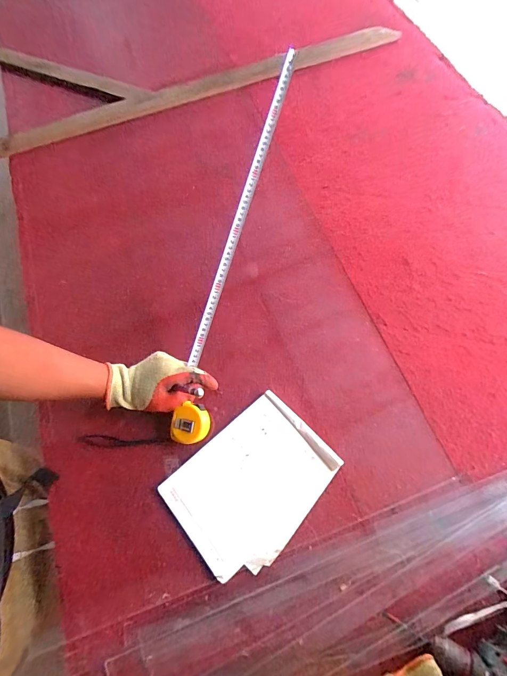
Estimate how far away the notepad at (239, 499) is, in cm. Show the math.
Edge pixels: (193, 545), (317, 434)
Actual size: about 27.8 cm
Size in the image = sqrt((317 - 193)^2 + (545 - 434)^2) = 166 px
Focal length: about 320 px
Depth = focal length * actual size / size in the image = 320 * 27.8 / 166 = 53.6 cm
